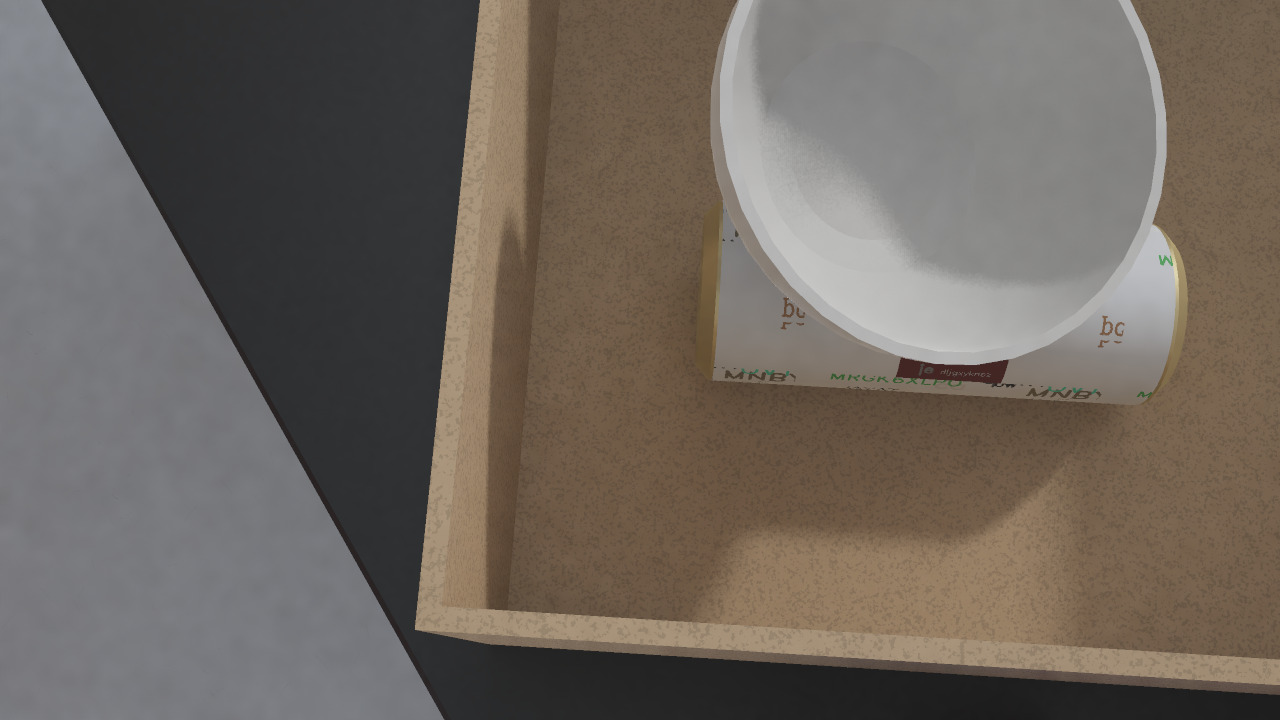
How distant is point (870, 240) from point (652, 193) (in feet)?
0.299

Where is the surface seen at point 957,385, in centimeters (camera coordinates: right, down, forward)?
(9.1, 0.7, 36.0)

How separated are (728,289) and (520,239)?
6.1 centimetres

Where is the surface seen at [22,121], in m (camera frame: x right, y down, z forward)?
(-0.675, -0.261, 1.379)

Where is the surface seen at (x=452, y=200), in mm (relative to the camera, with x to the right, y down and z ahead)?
(-61, -52, 413)

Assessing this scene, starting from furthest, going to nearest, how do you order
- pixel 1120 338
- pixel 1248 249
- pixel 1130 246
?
1. pixel 1248 249
2. pixel 1120 338
3. pixel 1130 246

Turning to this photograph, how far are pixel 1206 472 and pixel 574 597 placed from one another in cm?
19.6

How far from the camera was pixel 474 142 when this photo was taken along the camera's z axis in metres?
0.288

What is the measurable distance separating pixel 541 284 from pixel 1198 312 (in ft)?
0.682

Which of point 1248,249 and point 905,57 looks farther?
point 1248,249

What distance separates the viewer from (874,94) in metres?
0.346

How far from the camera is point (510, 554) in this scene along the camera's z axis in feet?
1.239

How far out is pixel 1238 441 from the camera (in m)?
0.388

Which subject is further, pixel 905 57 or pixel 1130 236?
pixel 905 57

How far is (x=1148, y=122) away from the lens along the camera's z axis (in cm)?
31.7

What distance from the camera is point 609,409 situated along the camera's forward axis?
39.2cm

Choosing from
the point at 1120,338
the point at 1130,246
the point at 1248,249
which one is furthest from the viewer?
the point at 1248,249

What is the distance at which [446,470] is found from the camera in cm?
27.0

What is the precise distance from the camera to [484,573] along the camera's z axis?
32.4 cm

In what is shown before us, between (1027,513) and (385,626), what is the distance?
3.151ft

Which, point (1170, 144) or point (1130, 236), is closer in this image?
point (1130, 236)

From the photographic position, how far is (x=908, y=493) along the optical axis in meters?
0.385

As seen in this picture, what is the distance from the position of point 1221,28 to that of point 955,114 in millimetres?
135
